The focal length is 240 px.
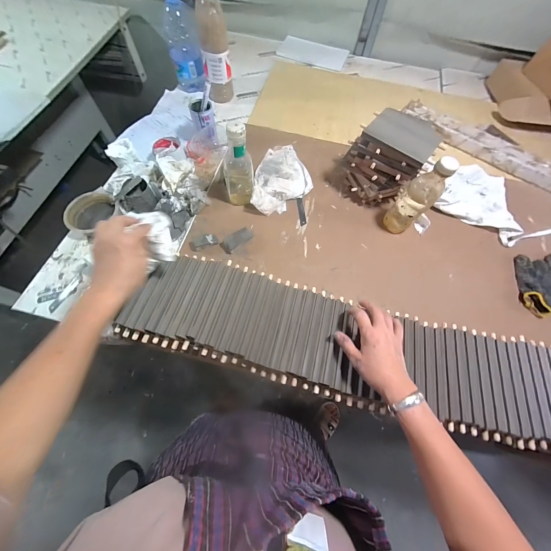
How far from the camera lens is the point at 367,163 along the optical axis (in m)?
0.582

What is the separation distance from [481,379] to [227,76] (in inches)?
42.79

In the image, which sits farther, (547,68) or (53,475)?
(53,475)

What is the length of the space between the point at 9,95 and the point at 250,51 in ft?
2.981

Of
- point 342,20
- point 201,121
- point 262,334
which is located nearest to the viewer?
point 262,334

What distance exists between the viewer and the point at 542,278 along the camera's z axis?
602 millimetres

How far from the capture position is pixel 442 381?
1.357ft

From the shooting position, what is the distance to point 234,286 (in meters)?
0.456

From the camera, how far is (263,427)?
15.52 inches

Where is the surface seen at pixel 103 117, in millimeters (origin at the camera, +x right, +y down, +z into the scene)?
(-1105, -1014, 1517)

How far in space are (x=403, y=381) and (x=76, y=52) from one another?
155.0 centimetres

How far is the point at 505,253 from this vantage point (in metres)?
0.650

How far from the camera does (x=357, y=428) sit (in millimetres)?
1189

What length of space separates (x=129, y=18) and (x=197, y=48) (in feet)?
2.412

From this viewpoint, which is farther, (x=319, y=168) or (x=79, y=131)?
(x=79, y=131)

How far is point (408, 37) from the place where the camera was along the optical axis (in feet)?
3.291

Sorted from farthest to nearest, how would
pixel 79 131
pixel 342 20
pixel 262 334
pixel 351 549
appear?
1. pixel 79 131
2. pixel 342 20
3. pixel 262 334
4. pixel 351 549

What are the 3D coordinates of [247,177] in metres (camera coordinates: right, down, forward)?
(-0.068, -0.242, 0.582)

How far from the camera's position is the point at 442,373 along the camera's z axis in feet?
1.371

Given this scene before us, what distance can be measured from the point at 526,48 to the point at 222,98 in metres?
1.151

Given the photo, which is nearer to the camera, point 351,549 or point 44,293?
point 351,549

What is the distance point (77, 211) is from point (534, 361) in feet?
3.483

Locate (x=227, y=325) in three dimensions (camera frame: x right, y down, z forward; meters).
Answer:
(-0.086, 0.090, 0.425)
